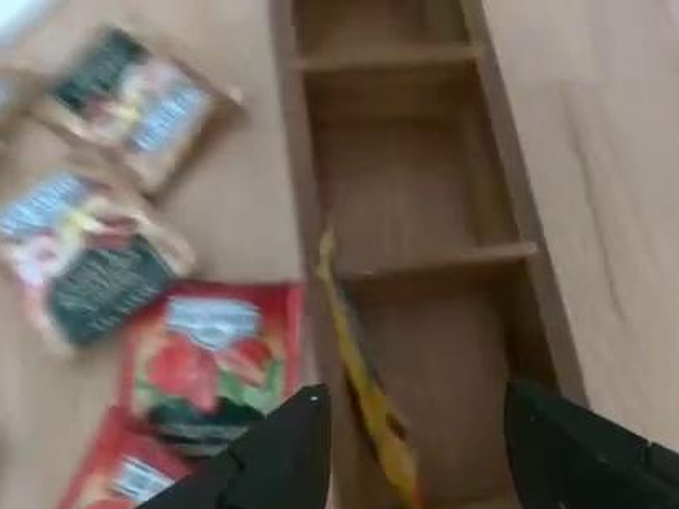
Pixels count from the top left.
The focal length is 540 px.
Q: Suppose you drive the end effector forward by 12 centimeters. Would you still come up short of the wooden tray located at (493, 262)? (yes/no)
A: no
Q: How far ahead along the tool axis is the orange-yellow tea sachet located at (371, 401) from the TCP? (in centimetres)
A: 3.7 centimeters
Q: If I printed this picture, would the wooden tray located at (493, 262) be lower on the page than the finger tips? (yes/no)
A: no
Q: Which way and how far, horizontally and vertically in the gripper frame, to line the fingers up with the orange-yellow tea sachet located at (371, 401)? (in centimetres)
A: left by 0.8 centimeters, then down by 2.2 centimeters
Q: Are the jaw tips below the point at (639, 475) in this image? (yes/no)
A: no
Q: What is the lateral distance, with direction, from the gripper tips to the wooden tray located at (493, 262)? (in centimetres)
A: right by 3.2 centimeters
